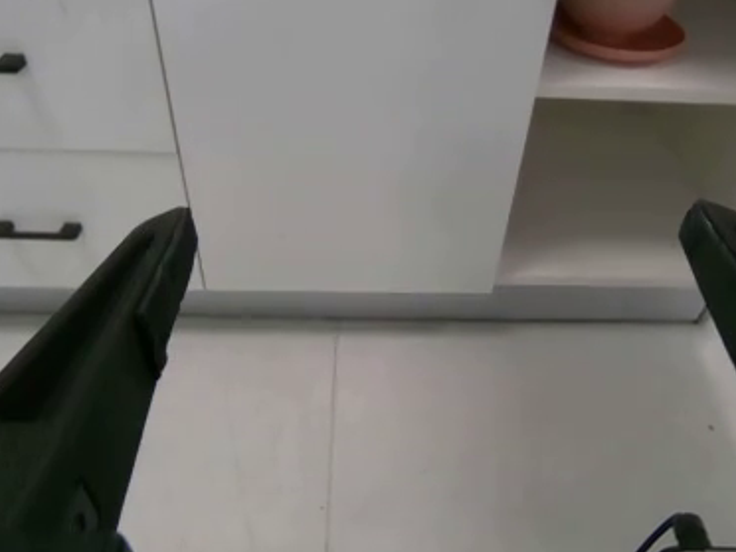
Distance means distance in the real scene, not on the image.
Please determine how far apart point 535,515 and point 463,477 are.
92 millimetres
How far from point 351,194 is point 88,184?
301 millimetres
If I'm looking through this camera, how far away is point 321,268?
834 millimetres
